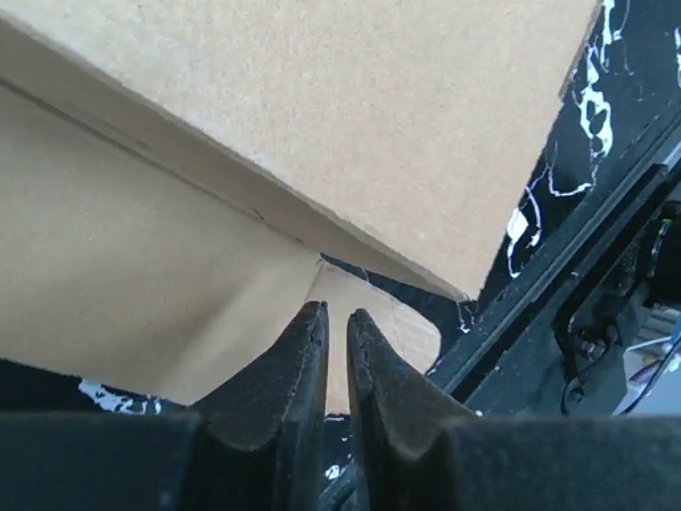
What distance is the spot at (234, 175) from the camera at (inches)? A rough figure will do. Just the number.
4

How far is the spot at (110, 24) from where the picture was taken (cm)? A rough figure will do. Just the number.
8

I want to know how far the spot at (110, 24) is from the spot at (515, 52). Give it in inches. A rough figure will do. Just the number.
4

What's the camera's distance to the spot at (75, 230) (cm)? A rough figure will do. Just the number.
14

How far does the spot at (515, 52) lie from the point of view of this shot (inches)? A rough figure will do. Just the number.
5

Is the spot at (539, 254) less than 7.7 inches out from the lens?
no

